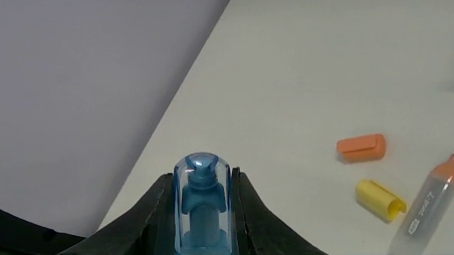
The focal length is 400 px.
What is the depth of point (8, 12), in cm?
53.5
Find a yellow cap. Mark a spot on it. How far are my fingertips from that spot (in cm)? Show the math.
Where the fingertips would meet: at (204, 184), depth ≈ 14.9 cm
Yellow cap: at (375, 198), depth ≈ 34.8 cm
Ahead = object depth − fingertip depth = 34.8 − 14.9 = 19.9 cm
Right of the fingertips ≈ 14.3 cm
Down from the fingertips ≈ 3.8 cm
Distance = √(ahead² + right² + down²) = √(19.9² + 14.3² + 3.8²) = 24.8 cm
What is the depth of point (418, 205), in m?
0.327
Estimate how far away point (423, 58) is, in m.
0.405
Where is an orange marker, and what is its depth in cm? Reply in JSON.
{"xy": [429, 208], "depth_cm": 31.9}
